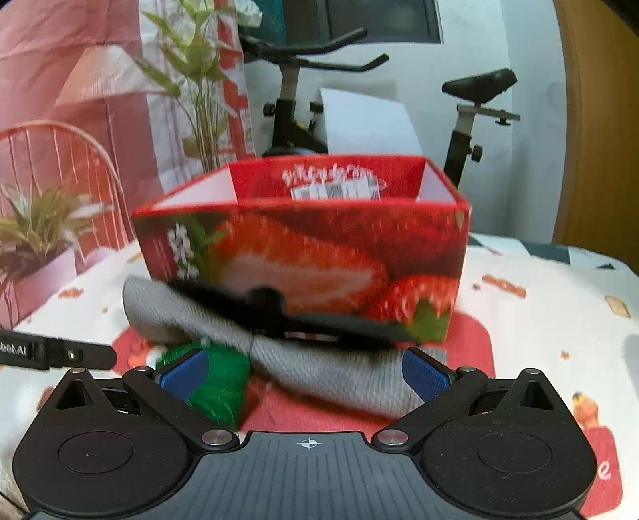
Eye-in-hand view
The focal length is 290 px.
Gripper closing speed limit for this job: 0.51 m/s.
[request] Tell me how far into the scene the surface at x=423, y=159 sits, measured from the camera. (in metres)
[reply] 0.363 m
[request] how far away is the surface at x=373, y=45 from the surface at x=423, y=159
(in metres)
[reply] 0.923 m
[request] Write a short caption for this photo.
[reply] Strawberry-printed box before a gripper
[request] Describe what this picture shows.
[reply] A black gripper faces a red box with strawberry pictures, with a grey cloth and a green bundle in front of it on a patterned cover and an exercise bike behind.
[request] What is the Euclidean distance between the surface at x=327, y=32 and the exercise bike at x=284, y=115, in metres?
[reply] 0.597 m
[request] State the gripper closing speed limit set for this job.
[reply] The gripper closing speed limit is 0.51 m/s.
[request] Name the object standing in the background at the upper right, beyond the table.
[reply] It is an exercise bike.
